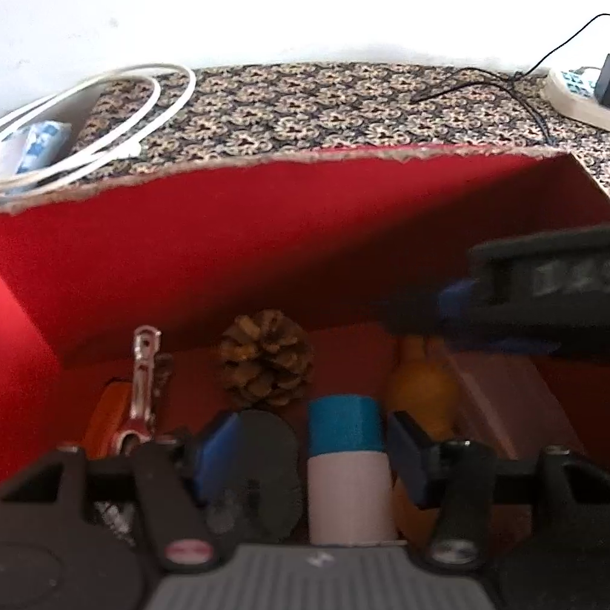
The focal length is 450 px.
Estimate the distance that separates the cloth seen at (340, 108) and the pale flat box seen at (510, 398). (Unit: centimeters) 33.6 cm.
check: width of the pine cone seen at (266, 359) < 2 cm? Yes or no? No.
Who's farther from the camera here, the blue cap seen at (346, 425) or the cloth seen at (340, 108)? The cloth.
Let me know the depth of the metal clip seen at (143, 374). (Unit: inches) 8.4 in.
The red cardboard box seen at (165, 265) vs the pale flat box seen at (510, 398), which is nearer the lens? The red cardboard box.
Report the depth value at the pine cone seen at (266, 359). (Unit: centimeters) 21.6 cm.
